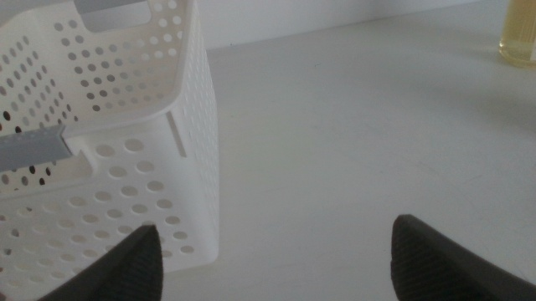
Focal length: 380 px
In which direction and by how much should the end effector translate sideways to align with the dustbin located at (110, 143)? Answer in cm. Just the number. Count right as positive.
-8
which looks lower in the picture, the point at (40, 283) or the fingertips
the point at (40, 283)
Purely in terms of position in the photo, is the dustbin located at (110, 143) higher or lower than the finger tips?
higher
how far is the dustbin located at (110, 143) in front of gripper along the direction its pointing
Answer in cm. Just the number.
8
